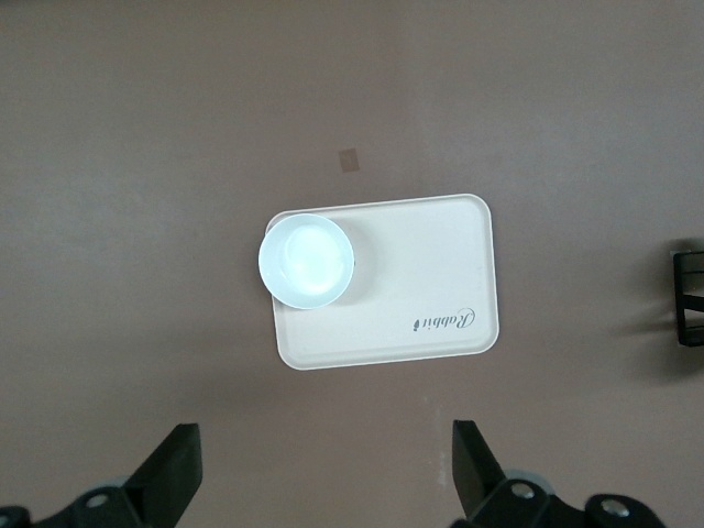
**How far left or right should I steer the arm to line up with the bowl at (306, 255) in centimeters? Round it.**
left by 6

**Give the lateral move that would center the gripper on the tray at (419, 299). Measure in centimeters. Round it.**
right by 10

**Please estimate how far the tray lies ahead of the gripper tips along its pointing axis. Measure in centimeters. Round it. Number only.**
43

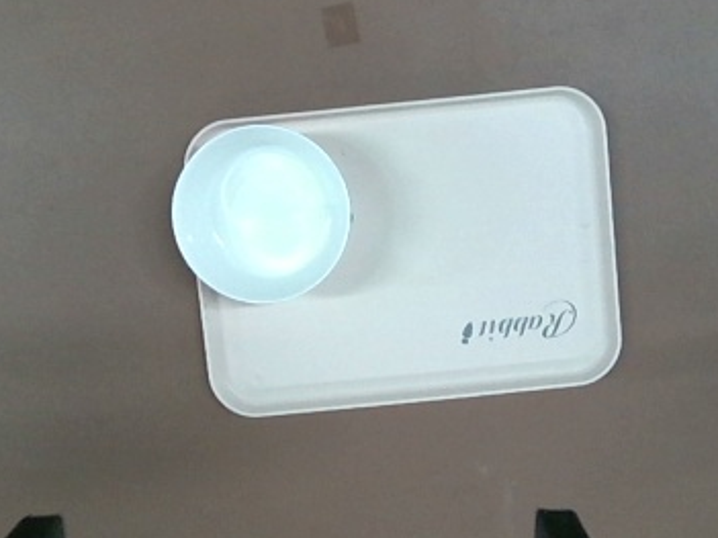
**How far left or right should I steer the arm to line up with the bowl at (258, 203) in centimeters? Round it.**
left by 6

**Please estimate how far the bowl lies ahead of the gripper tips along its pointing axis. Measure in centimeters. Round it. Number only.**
41

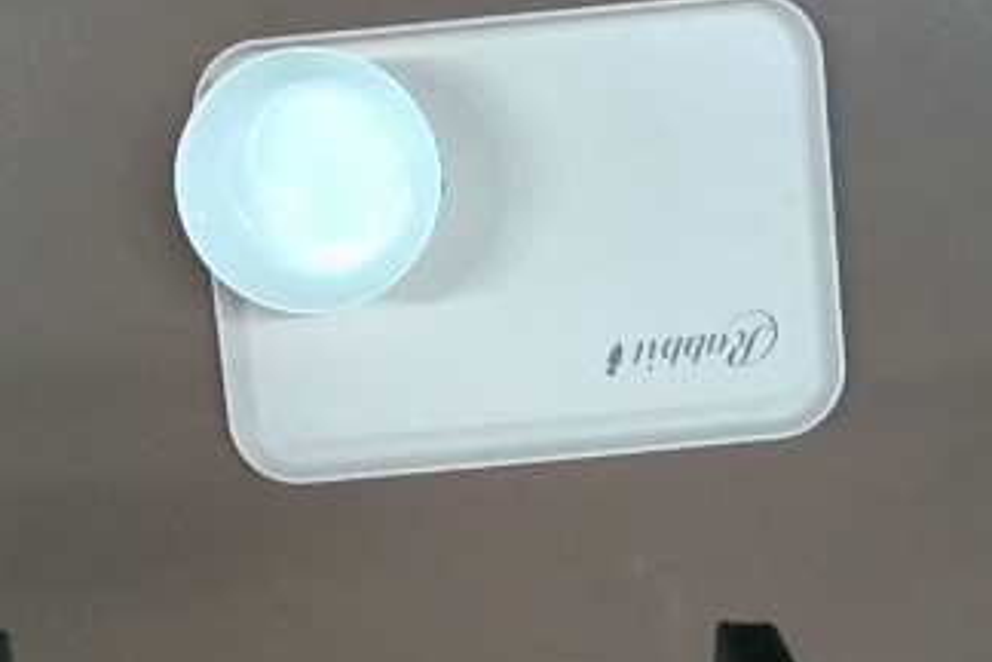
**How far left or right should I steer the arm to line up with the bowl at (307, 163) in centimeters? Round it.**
left by 6

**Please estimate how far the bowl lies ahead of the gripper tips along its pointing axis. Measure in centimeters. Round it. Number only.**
41

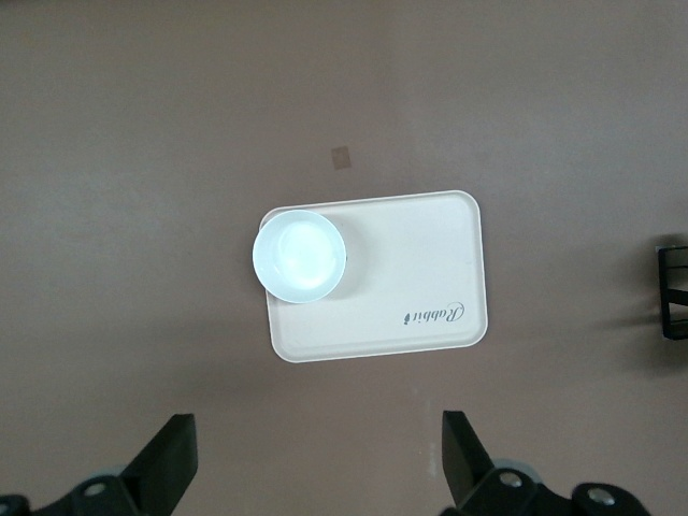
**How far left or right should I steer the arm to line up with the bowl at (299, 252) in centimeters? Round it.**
left by 6

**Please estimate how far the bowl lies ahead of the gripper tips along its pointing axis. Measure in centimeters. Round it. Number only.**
41

